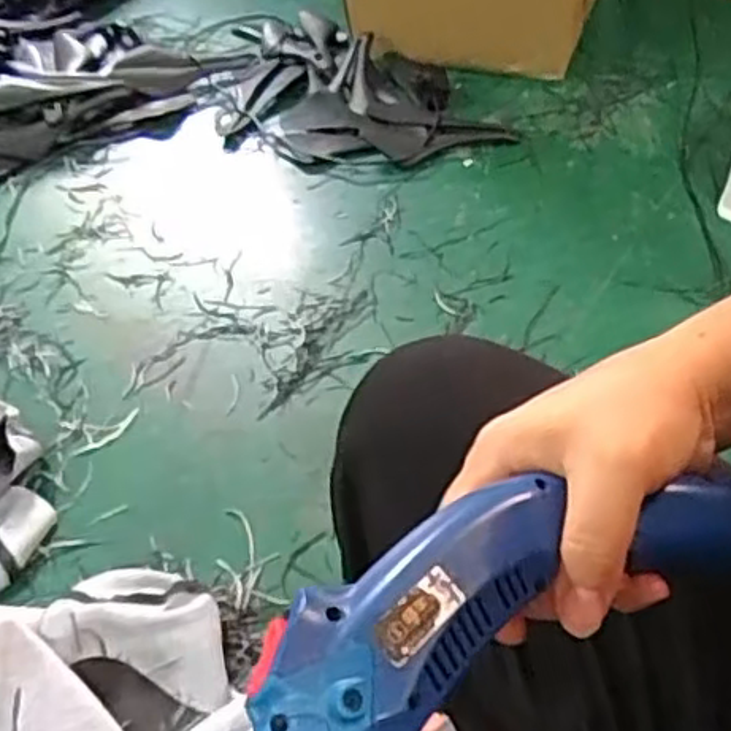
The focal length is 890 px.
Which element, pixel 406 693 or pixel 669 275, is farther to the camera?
pixel 669 275

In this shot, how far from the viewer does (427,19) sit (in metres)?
1.348

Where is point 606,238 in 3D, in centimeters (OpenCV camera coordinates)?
(31.5, -16.6, 112.1)

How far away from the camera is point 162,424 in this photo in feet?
3.387

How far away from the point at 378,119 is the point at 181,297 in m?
0.412

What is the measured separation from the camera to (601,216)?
1148 millimetres

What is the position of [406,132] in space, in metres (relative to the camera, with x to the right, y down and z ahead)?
(0.062, -0.347, 1.302)

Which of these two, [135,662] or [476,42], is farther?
[476,42]

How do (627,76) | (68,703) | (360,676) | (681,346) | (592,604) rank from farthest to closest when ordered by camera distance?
(627,76) → (68,703) → (681,346) → (592,604) → (360,676)

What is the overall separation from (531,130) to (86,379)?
0.707 metres

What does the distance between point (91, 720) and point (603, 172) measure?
893 millimetres

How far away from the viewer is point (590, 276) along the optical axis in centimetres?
106.8

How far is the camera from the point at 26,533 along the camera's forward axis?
941mm

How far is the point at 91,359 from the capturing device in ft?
3.657

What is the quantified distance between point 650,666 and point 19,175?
47.71 inches

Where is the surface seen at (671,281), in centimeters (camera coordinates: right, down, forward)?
(37.6, -10.3, 105.0)

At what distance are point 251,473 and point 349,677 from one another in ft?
2.361

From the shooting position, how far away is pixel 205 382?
41.59 inches

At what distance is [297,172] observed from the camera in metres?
1.294

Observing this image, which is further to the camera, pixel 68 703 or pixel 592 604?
pixel 68 703

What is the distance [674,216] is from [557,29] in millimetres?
440

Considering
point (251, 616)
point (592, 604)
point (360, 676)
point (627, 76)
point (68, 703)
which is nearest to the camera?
point (360, 676)

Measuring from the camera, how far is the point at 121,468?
99.7 centimetres
